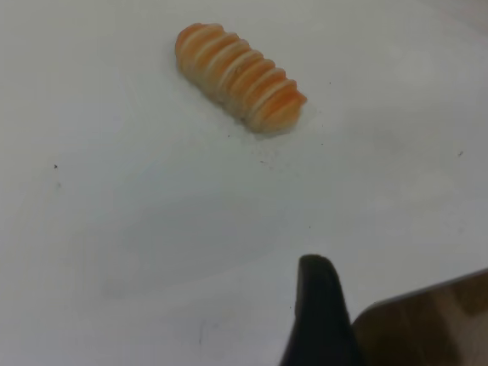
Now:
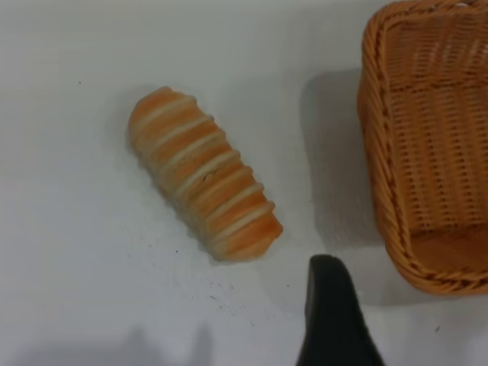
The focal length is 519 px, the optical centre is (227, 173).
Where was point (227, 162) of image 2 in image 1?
[250, 57]
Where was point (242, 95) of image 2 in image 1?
[255, 29]
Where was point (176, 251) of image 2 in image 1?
[229, 136]
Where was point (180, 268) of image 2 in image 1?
[234, 146]
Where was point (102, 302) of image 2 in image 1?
[183, 175]
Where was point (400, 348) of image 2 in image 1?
[418, 167]
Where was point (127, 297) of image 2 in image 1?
[200, 170]
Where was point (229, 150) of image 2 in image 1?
[248, 50]
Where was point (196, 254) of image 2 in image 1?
[244, 135]
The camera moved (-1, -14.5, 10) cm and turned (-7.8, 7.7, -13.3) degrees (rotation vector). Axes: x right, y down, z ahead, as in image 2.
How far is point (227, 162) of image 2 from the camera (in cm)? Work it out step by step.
Match in image 1: (250, 57)
Lens distortion: small
With the camera's turn undone = (250, 57) rotated by (7.8, -7.7, 13.3) degrees = (216, -19)
Parallax in y = -19 − 162 = -181 px
Pixels from centre = -19 − 173 = -192 px
Depth = (focal length × move down − pixels from centre × move ahead) / parallax = (519 × (-14.5) − (-192) × 10) / (-181) = (-7525.5 − (-1920)) / (-181) = -5605.5 / (-181) = 31.0 cm
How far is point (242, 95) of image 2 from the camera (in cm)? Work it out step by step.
Match in image 1: (255, 29)
Lens distortion: small
With the camera's turn undone = (255, 29) rotated by (7.8, -7.7, 13.3) degrees = (228, -47)
Parallax in y = -47 − 95 = -142 px
Pixels from centre = -47 − 173 = -220 px
Depth = (focal length × move down − pixels from centre × move ahead) / parallax = (519 × (-14.5) − (-220) × 10) / (-142) = (-7525.5 − (-2200)) / (-142) = -5325.5 / (-142) = 37.5 cm
